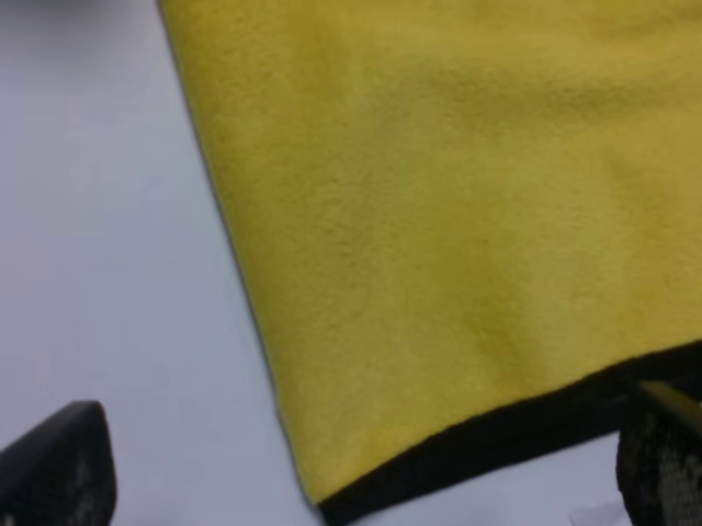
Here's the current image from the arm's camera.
1. Which has the lower depth value, the surface at column 52, row 476 or the surface at column 196, row 492?
surface at column 52, row 476
2. Looking at this photo, what's the depth of the towel at column 461, row 219 (cm)? Leave out the unit.
20.1
3. Check: the surface at column 491, row 89 nearer than 10 cm to camera? Answer yes or no.
No.
